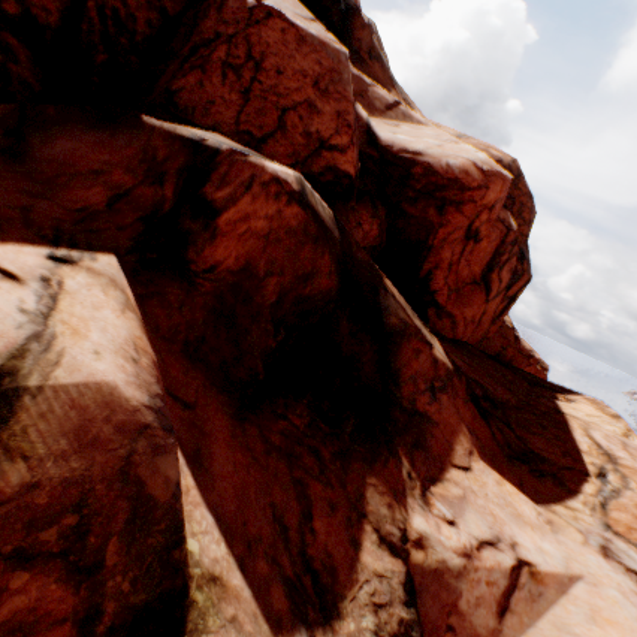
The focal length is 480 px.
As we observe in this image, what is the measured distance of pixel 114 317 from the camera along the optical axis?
5.38 m

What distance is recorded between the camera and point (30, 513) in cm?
356

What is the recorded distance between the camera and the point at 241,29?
11.5 meters

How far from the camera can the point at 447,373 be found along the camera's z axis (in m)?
11.7

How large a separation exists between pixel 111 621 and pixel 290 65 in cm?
1173

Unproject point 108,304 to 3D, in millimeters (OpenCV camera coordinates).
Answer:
(-2477, -154, 5533)

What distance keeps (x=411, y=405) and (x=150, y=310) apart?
5.87 meters

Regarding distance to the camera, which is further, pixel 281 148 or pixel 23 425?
pixel 281 148

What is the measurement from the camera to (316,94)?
12.1m

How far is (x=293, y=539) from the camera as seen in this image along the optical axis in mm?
6425

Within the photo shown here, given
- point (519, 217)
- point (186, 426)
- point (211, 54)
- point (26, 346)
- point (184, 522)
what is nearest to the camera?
point (26, 346)

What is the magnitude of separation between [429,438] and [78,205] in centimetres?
791

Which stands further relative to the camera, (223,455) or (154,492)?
(223,455)

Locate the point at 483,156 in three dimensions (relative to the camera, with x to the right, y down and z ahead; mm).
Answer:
(5046, -4926, 15371)

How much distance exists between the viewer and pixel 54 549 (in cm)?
360

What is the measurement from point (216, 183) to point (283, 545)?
5570 millimetres

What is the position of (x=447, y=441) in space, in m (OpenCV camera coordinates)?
(2.83, 2.74, 10.51)

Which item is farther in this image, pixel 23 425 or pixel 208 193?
pixel 208 193

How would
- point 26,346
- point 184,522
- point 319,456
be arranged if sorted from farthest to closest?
point 319,456
point 184,522
point 26,346

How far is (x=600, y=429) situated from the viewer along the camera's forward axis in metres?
14.5

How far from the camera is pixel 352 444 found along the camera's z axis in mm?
8290

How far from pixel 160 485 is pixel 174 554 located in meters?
0.72

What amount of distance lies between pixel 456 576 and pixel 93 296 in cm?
707
